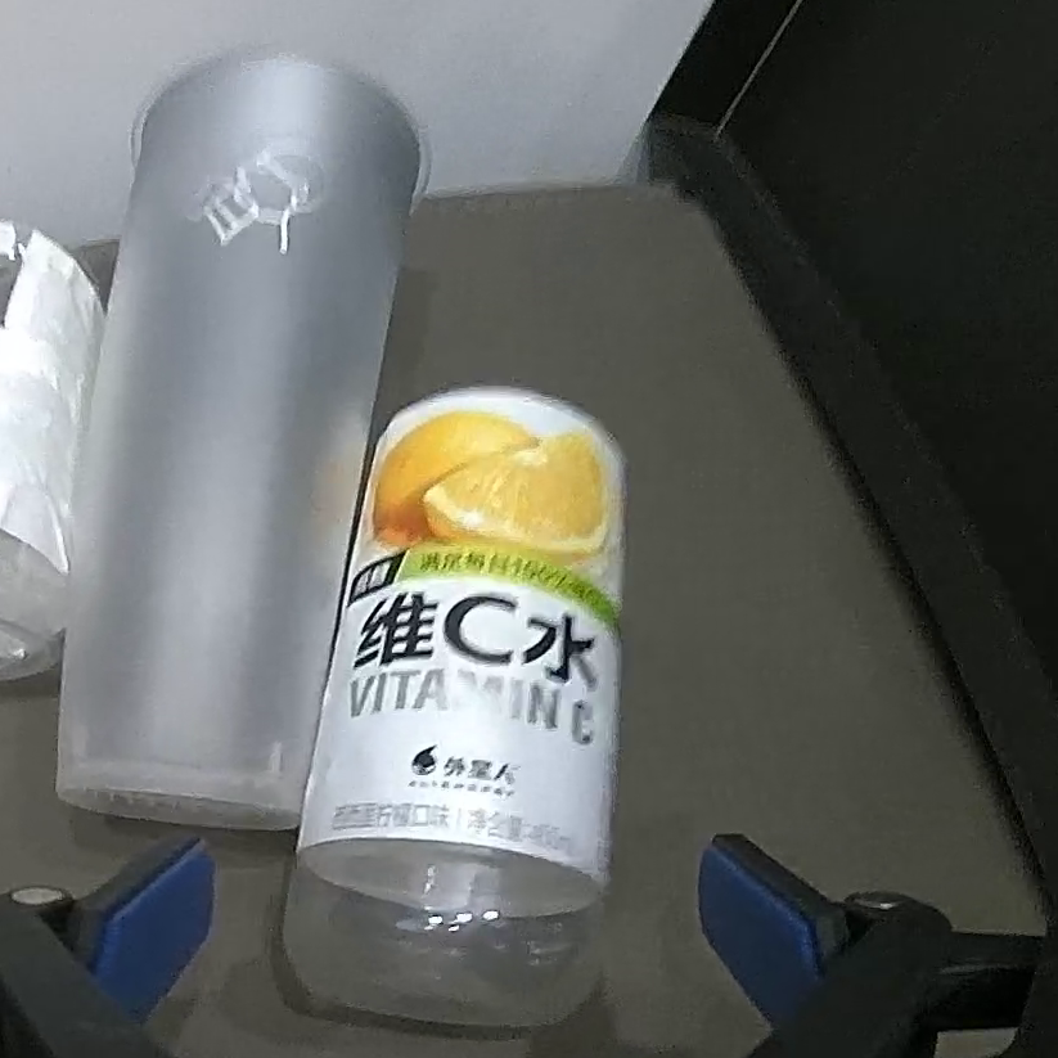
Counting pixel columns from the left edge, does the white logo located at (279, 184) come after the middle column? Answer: no
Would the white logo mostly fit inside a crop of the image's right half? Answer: no
